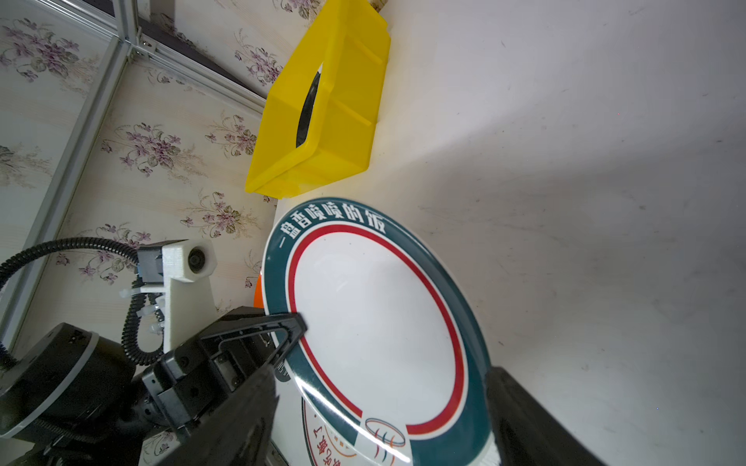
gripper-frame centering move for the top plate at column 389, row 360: Right 10 mm, then down 60 mm.
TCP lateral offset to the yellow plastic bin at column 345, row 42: Left 37 mm.
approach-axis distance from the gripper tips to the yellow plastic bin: 352 mm.
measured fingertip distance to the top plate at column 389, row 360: 83 mm.
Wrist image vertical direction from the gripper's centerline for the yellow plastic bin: Up.
